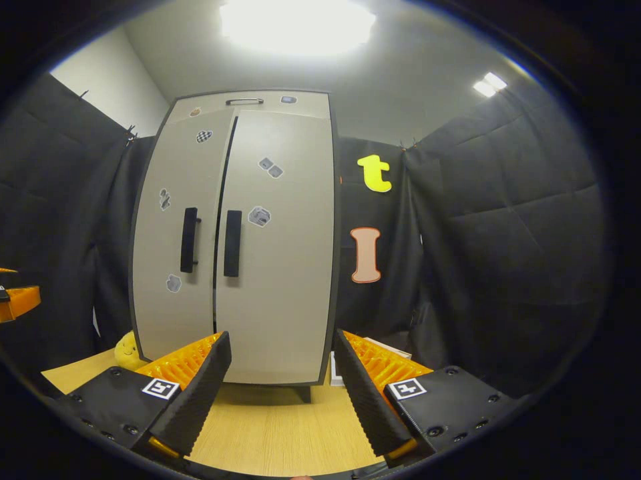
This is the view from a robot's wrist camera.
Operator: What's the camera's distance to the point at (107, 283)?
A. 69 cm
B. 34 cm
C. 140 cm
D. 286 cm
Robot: A. 69 cm
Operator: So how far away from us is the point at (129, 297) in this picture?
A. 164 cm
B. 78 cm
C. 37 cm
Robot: C. 37 cm
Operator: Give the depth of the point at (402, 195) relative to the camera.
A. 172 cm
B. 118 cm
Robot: B. 118 cm
